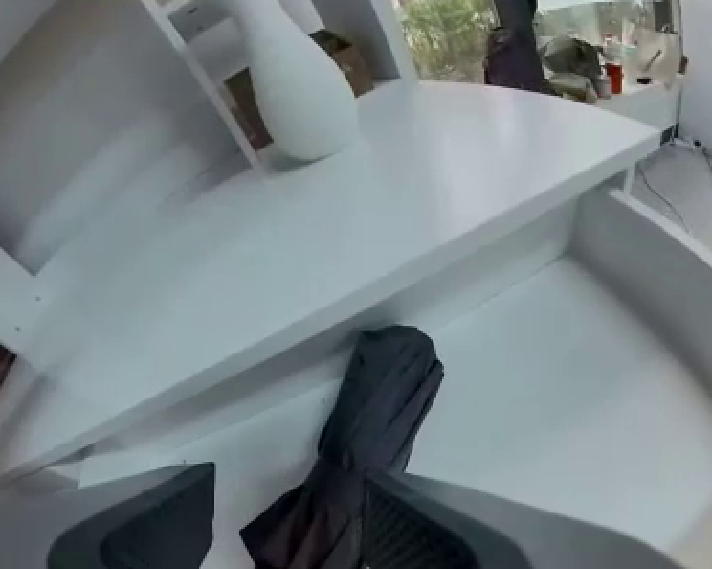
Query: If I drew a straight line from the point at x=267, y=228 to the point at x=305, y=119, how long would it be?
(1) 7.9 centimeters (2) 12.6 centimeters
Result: (2) 12.6 centimeters
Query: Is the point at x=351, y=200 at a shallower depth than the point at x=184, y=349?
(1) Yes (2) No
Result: (2) No
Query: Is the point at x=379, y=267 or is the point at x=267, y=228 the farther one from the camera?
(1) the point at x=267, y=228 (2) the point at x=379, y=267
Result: (1) the point at x=267, y=228
